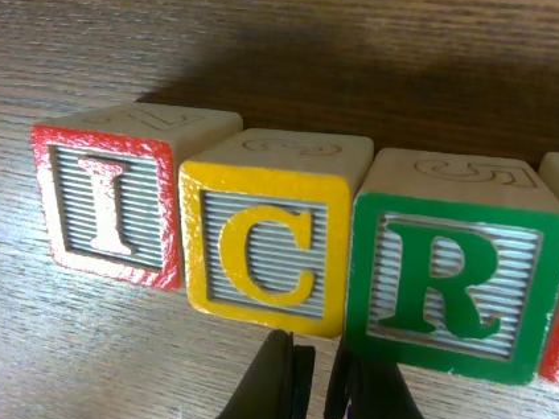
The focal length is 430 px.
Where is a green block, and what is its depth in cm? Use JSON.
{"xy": [460, 262], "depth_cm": 6.3}
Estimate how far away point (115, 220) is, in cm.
7.9
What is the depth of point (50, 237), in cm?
8.5
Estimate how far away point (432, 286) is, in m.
0.065
